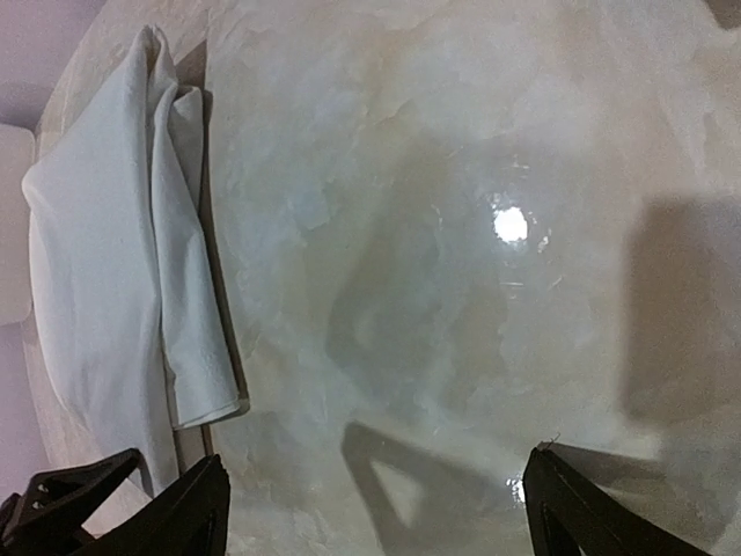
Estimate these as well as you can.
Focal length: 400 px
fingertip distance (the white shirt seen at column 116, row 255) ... 16.7 centimetres
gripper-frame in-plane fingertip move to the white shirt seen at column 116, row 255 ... left by 13.2 centimetres; up by 2.4 centimetres
